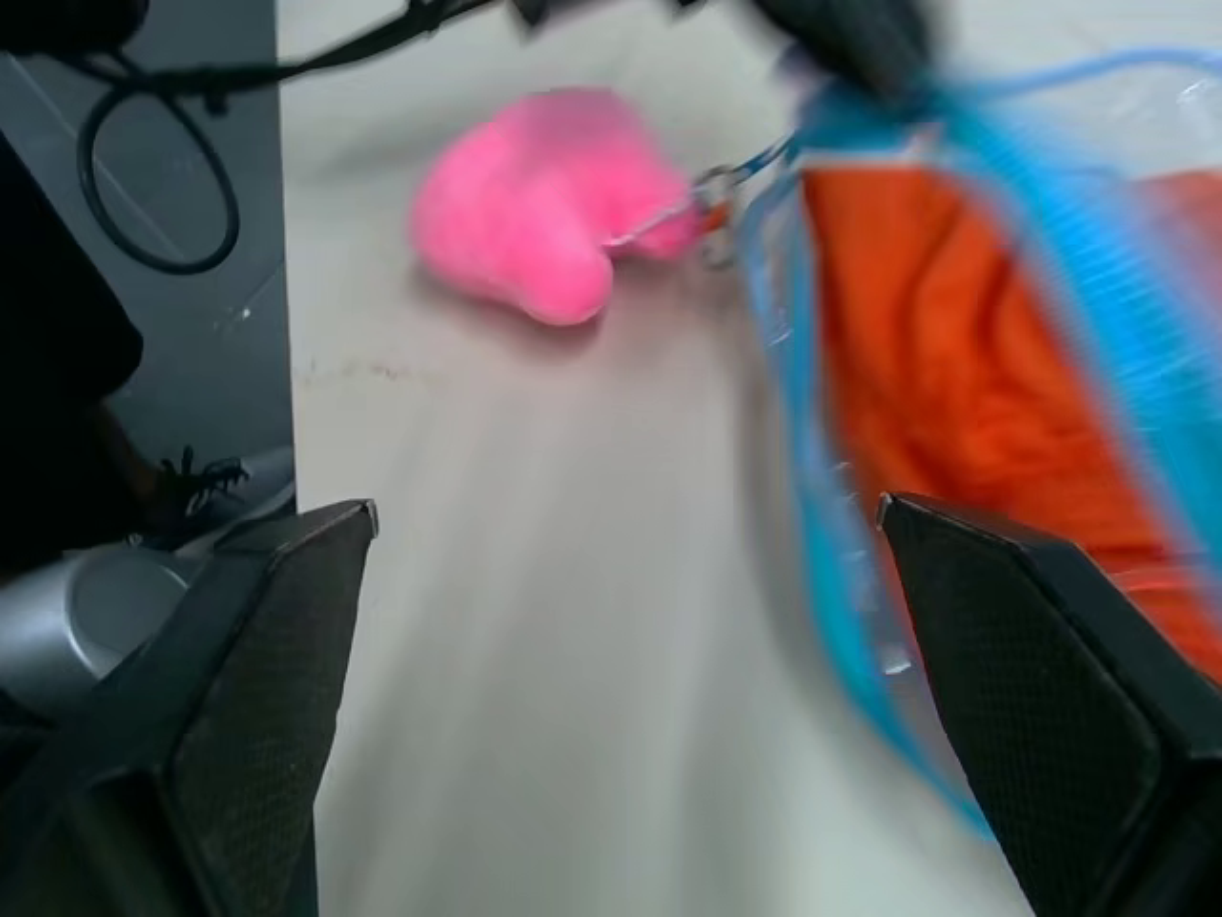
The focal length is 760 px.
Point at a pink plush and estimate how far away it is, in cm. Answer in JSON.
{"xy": [524, 209], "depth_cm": 22.6}
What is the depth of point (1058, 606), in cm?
6.7
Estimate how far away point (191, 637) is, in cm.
6.3
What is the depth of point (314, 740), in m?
0.08
